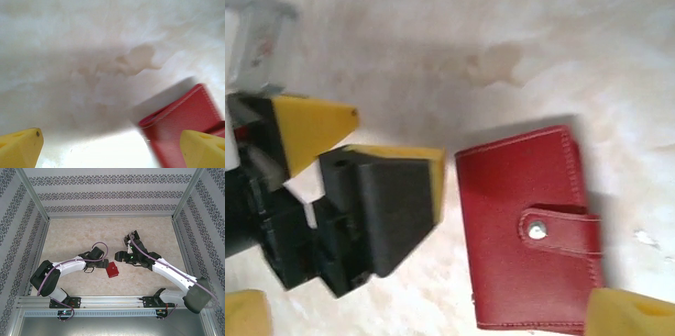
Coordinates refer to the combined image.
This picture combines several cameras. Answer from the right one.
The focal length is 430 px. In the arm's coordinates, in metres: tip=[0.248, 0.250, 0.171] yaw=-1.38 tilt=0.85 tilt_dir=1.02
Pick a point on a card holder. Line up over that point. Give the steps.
Card holder: pixel (524, 224)
Spot straight below the gripper: (631, 238)
Error right in the image ≈ -0.048 m
Error up in the image ≈ 0.006 m
Image right, in the arm's axes = (cos(yaw), sin(yaw)) = (cos(-1.38), sin(-1.38)) = (0.190, -0.982)
Image up, in the arm's axes = (-sin(yaw), cos(yaw)) = (0.982, 0.190)
Move = error right × image right + error up × image up = -0.048 × (0.190, -0.982) + 0.006 × (0.982, 0.190) = (-0.003, 0.048) m
New position = tip + move = (0.248, 0.250) + (-0.003, 0.048) = (0.245, 0.298) m
Distance to move = √((-0.003)² + 0.048²) = 0.048 m
Already lined up (within 0.02 m)? 0.048 ≥ 0.02, so no
